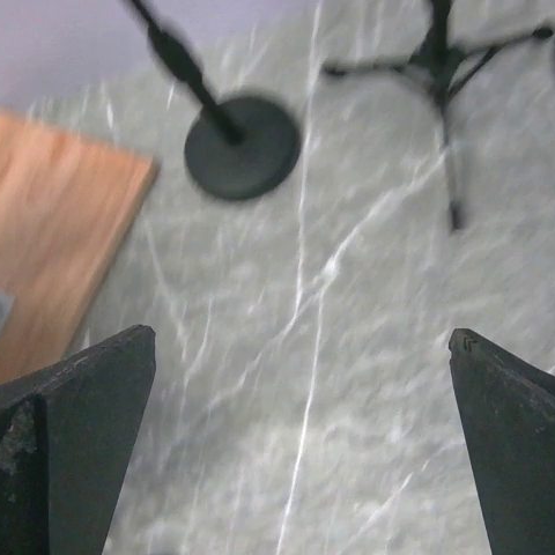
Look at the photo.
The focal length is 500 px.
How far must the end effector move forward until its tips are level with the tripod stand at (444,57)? 27.3 cm.
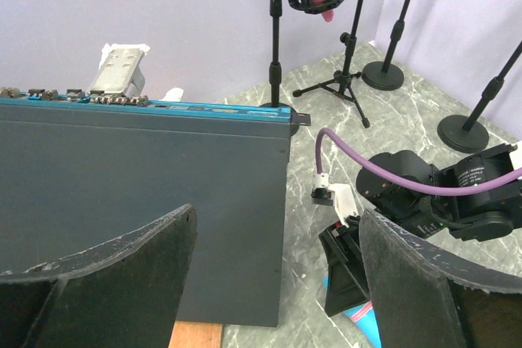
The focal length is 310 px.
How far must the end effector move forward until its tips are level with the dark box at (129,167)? 12.9 cm.
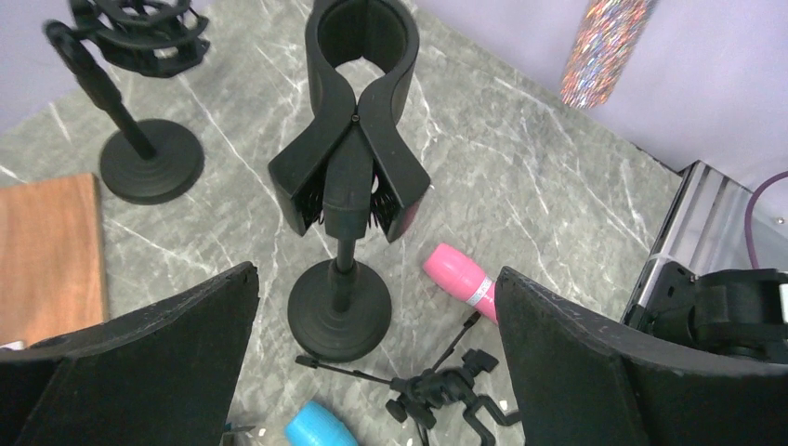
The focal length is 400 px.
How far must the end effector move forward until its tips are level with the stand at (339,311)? 11.0 cm.
